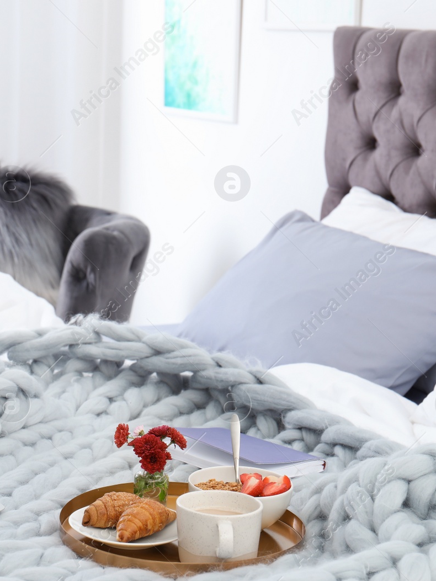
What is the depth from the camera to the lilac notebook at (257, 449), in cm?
105.8
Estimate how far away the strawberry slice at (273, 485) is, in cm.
89.0
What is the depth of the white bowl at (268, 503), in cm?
88.2
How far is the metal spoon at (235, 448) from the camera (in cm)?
93.1
